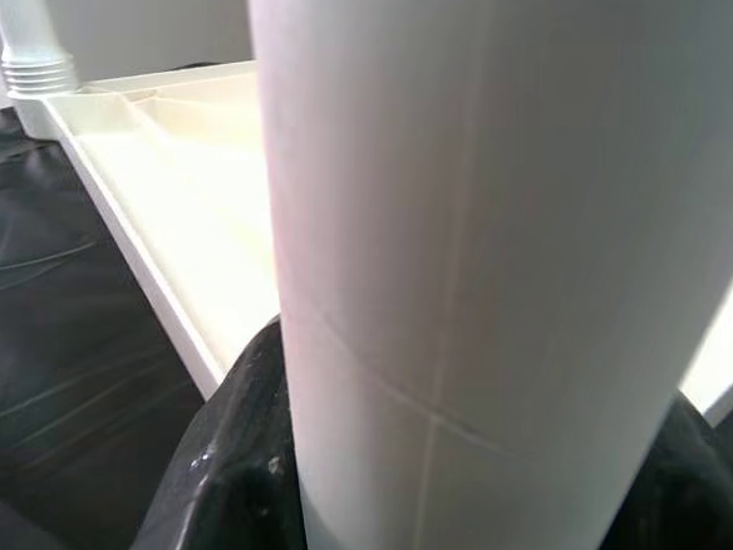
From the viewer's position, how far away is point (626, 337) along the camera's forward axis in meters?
0.050

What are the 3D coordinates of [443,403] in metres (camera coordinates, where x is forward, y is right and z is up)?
(0.056, 0.008, -0.014)

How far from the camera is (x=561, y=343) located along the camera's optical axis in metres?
0.051

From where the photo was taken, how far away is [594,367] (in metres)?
0.052

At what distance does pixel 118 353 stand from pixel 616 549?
21.7 centimetres

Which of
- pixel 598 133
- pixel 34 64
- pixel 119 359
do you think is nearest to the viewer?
pixel 598 133

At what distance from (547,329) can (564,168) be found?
1.6 cm

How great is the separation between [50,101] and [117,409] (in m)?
0.292

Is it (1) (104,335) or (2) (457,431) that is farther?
(1) (104,335)

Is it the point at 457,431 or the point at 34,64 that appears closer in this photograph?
the point at 457,431

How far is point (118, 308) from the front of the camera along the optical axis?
0.251 metres

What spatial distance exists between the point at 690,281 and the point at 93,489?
0.645 ft

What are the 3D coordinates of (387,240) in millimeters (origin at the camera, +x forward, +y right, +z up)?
(48, 2, 3)

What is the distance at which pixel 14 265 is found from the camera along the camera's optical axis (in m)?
0.280

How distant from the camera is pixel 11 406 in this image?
0.208m

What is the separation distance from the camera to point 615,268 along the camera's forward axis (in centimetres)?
4.7

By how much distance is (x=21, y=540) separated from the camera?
0.551 ft

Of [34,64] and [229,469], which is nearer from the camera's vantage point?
[229,469]

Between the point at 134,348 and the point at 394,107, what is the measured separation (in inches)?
8.63

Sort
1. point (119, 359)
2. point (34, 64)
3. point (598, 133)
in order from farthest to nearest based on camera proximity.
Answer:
point (34, 64), point (119, 359), point (598, 133)

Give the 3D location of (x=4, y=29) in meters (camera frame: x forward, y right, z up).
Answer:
(0.371, -0.264, 0.179)

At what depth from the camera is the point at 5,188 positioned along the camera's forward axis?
342 mm

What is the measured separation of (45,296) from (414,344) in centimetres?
26.5
